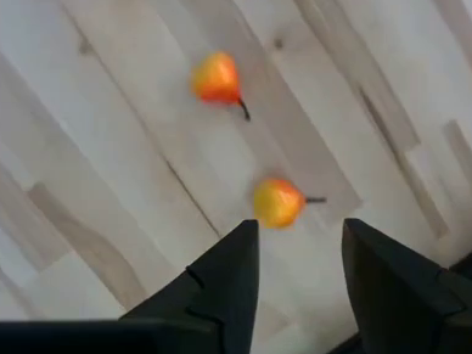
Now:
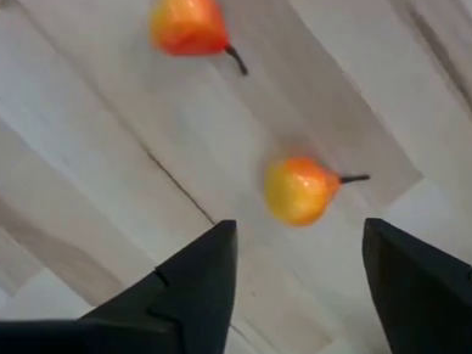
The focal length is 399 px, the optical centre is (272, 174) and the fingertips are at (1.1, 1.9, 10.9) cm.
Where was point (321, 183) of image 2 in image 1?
[295, 198]
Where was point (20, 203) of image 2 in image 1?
[63, 197]
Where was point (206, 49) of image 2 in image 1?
[227, 100]
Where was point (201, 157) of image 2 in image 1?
[209, 175]
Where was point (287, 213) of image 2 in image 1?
[268, 219]
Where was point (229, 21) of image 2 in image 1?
[241, 84]
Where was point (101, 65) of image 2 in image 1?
[147, 102]
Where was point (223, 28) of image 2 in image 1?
[238, 88]
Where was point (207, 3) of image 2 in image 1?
[232, 70]
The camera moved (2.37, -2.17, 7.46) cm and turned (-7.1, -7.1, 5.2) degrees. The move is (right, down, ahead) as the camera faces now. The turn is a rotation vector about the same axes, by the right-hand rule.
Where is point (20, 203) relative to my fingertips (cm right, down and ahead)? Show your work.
Same point in image 1: (63, 197)
Lens distortion: small
With the camera's turn undone = (63, 197) rotated by (7.1, 7.1, -5.2) degrees = (123, 163)
Disparity in x = 123 - 20 = 103 px
Pixels from centre = 123 - 272 = -149 px
Depth = (focal length * move right - pixels from centre * move ahead) / disparity = (399 * 2.37 - (-149) * 7.46) / 103 = (945.63 - (-1111.54)) / 103 = 2057.17 / 103 = 20.0 cm
Right of the camera: about -12.8 cm
Down from the camera: about 1.5 cm
Offset = (right, down, depth) - fingertips = (-12.8, 1.5, 20.0) - (1.1, 1.9, 10.9) = (-13.9, -0.4, 9.1) cm
Between the fingers? no
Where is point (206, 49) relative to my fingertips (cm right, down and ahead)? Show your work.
Same point in image 1: (227, 100)
Lens distortion: small
With the camera's turn undone = (227, 100) rotated by (7.1, 7.1, -5.2) degrees = (267, 50)
Disparity in x = 267 - 206 = 61 px
Pixels from centre = 267 - 272 = -5 px
Depth = (focal length * move right - pixels from centre * move ahead) / disparity = (399 * 2.37 - (-5) * 7.46) / 61 = (945.63 - (-37.3)) / 61 = 982.93 / 61 = 16.1 cm
Right of the camera = (x - centre x) * depth / focal length = (206 - 272) * 16.1 / 399 = -2.7 cm
Down from the camera = (y - centre y) * depth / focal length = (49 - 174) * 16.1 / 399 = -5.0 cm
Offset = (right, down, depth) - fingertips = (-2.7, -5.0, 16.1) - (1.1, 1.9, 10.9) = (-3.8, -6.9, 5.2) cm
Between the fingers? no
